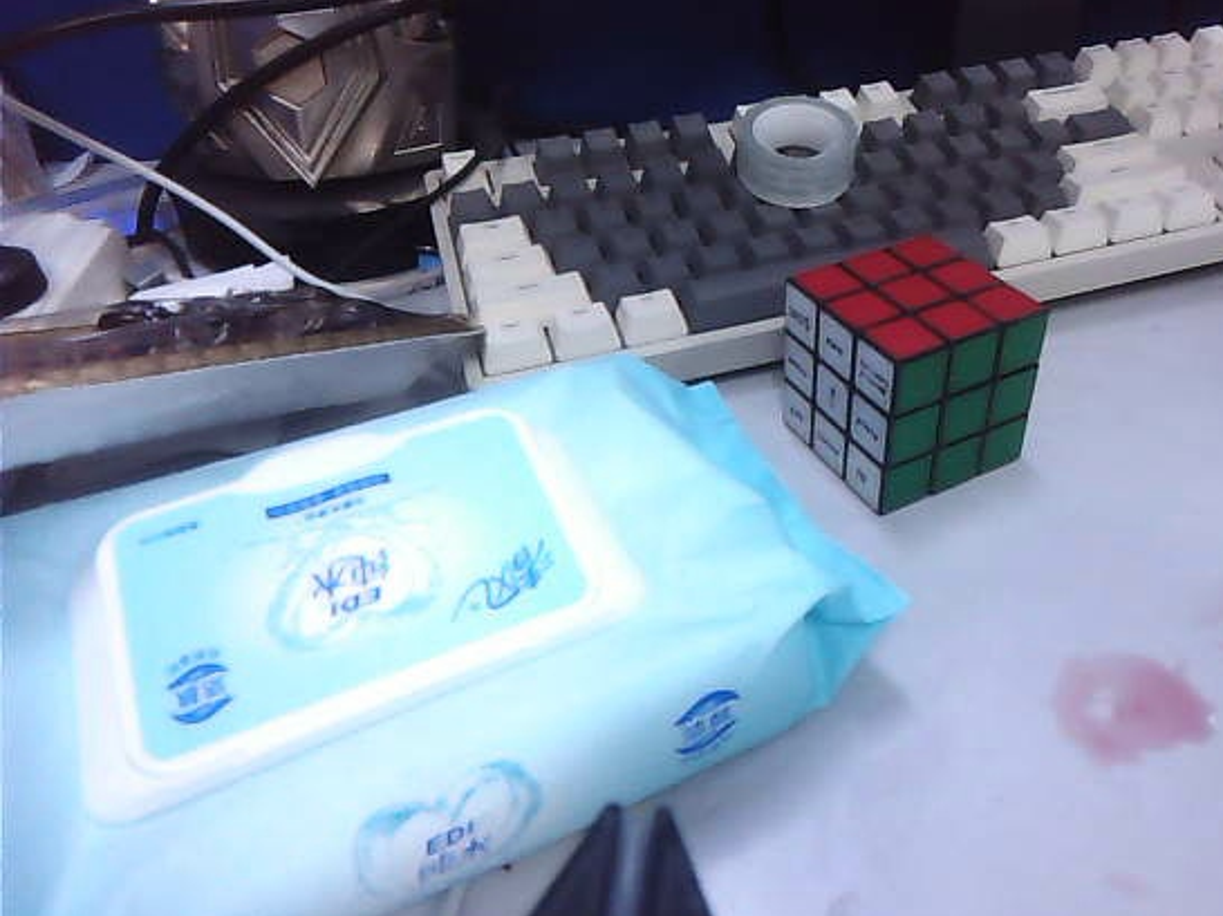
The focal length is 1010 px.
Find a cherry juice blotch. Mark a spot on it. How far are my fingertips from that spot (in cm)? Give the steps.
Where the fingertips would meet: at (636, 817), depth ≈ 9.5 cm
Cherry juice blotch: at (1134, 704), depth ≈ 25.4 cm
Forward = object depth − fingertip depth = 25.4 − 9.5 = 15.9 cm
Right of the fingertips ≈ 10.8 cm
Down from the fingertips ≈ 3.5 cm
Total distance = √(forward² + right² + down²) = √(15.9² + 10.8² + 3.5²) = 19.5 cm
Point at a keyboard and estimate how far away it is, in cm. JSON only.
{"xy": [964, 184], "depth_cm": 39.8}
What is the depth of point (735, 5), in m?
0.532
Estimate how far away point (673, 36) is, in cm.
53.7
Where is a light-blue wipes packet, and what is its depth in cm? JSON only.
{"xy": [381, 632], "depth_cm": 20.6}
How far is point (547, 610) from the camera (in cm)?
21.1
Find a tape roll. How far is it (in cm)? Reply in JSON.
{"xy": [796, 153], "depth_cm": 41.1}
